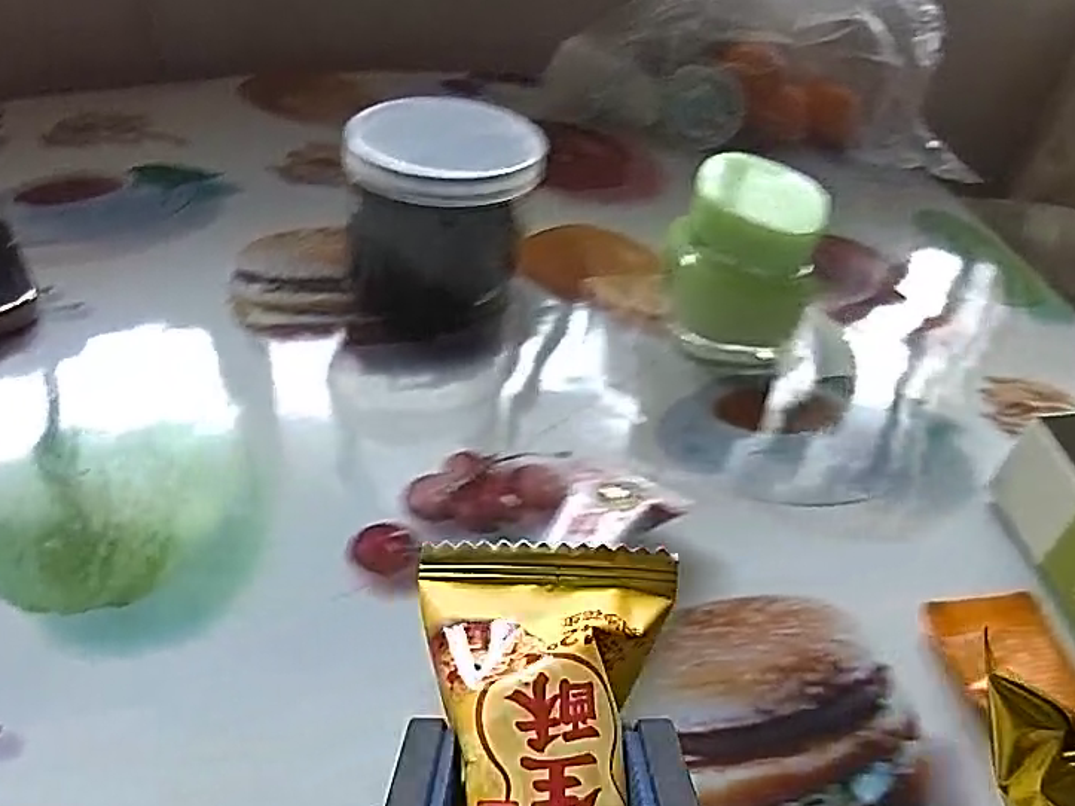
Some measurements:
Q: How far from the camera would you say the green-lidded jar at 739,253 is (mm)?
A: 298 mm
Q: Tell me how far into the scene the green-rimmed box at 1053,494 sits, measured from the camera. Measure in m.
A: 0.269 m
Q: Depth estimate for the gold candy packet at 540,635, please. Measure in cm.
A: 12.3 cm
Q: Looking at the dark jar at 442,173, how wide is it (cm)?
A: 5.7 cm
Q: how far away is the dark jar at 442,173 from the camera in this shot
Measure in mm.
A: 282 mm
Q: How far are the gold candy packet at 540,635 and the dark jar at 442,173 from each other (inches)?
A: 8.1 in
